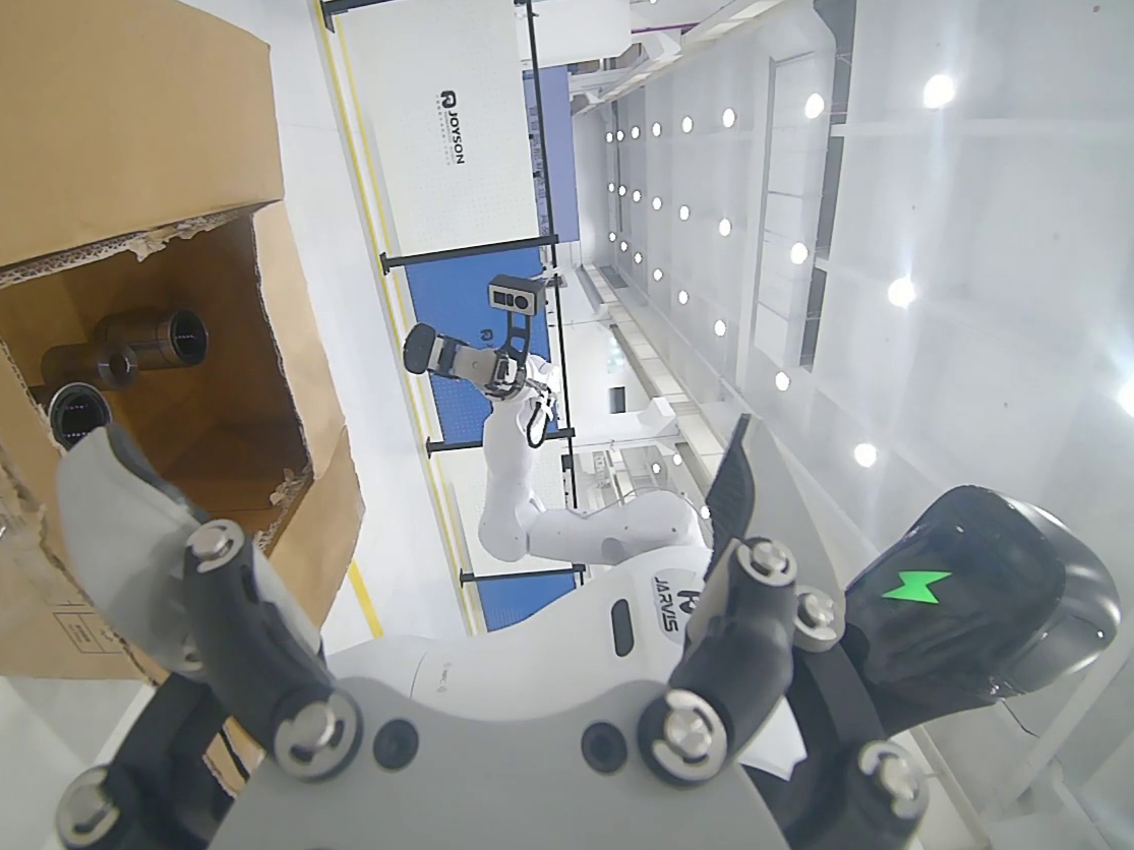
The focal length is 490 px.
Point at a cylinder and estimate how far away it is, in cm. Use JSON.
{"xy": [163, 339], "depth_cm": 38.7}
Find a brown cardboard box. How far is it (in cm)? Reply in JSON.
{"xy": [100, 134], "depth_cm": 21.7}
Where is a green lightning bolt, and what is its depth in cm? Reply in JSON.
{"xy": [913, 589], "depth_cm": 44.8}
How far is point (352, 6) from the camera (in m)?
2.46
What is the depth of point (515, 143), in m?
2.75
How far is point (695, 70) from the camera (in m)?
6.84
